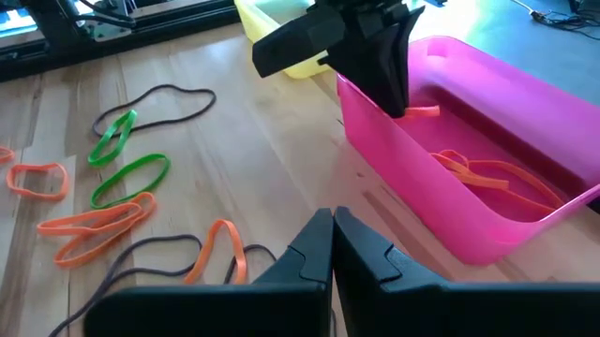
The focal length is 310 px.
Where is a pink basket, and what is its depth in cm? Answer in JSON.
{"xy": [513, 121], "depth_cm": 25.6}
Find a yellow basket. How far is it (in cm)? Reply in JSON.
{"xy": [263, 26], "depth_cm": 36.8}
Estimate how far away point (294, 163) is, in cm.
27.7
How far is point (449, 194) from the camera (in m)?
0.18
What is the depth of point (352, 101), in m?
0.24
